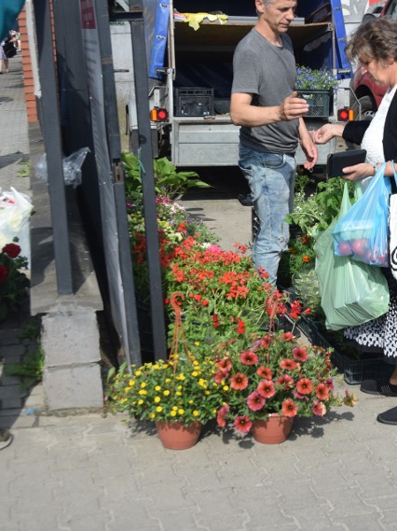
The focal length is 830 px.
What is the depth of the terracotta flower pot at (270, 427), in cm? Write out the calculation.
Opposite edges: (251, 429), (291, 429)
Physical span: about 19.3 cm
Span in the image = 291 - 251 = 40 px
Distance = focal length * physical span / span in the image = 830 * 19.3 / 40 = 400.5 cm
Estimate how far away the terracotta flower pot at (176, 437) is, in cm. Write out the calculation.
Opposite edges: (156, 432), (201, 433)
Physical span: about 20.9 cm
Span in the image = sqrt((201 - 156)^2 + (433 - 432)^2) = 45 px
Distance = focal length * physical span / span in the image = 830 * 20.9 / 45 = 385.5 cm
